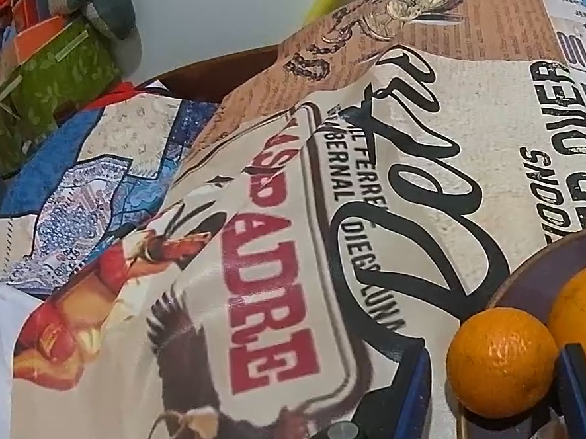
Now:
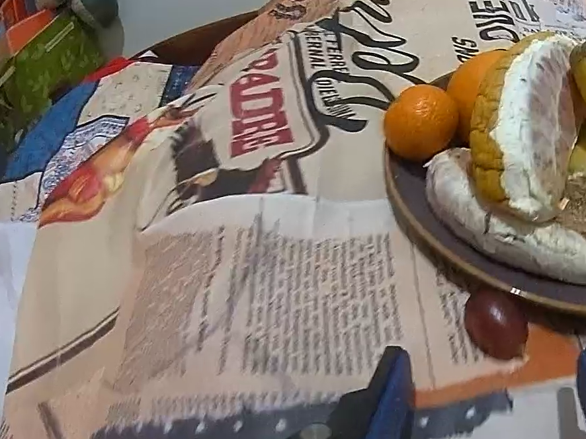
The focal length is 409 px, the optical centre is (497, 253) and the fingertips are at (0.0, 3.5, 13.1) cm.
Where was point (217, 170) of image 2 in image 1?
[218, 414]
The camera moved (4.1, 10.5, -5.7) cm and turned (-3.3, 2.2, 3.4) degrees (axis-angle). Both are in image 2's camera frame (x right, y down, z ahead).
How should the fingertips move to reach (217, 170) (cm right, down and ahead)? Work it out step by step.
Same point in image 1: (218, 414)
Lens distortion: too large to triangulate
Depth by eye ≈ 17.7 cm
Right of the camera ≈ -14.9 cm
Down from the camera ≈ -4.4 cm
From the fingertips = (right, down, depth) − fingertips = (-14.9, -4.4, 17.7) − (0.0, 3.5, 13.1) = (-14.9, -7.9, 4.6) cm
Would the fingertips close on that exact spot? no
